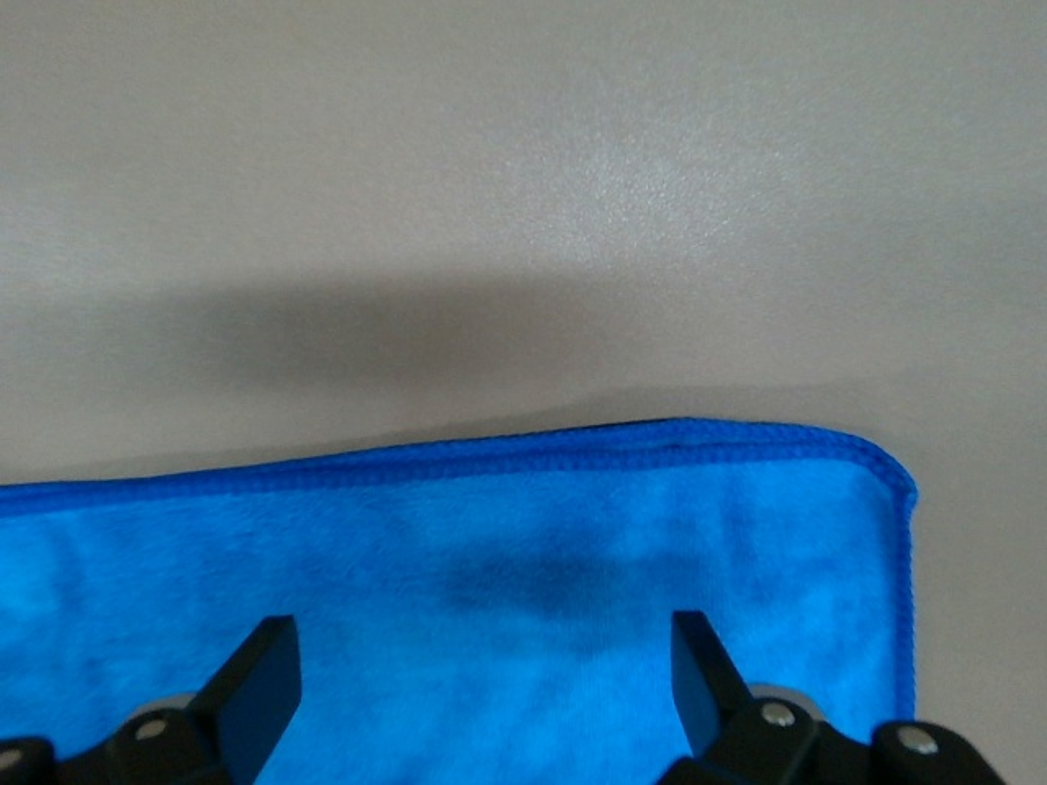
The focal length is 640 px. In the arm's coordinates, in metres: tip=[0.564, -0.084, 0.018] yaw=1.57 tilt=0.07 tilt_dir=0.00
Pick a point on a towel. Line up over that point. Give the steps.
Towel: at (481, 589)
Spot straight below the gripper: (490, 584)
Gap right in the picture ≈ -0.003 m
Gap up in the picture ≈ -0.001 m
Picture right, in the arm's axes = (cos(yaw), sin(yaw)) = (cos(1.57), sin(1.57)) = (0.001, 1.000)
Picture up, in the arm's axes = (-sin(yaw), cos(yaw)) = (-1.000, 0.001)
Move = gap right · picture right + gap up · picture up = -0.003 · (0.001, 1.000) + (-0.001) · (-1.000, 0.001) = (0.001, -0.003) m
New position = tip + move = (0.564, -0.084) + (0.001, -0.003) = (0.565, -0.087) m
Length of the move = √(0.001² + (-0.003)²) = 0.003 m
Lined up already (within 0.02 m)? 0.003 < 0.02, so yes
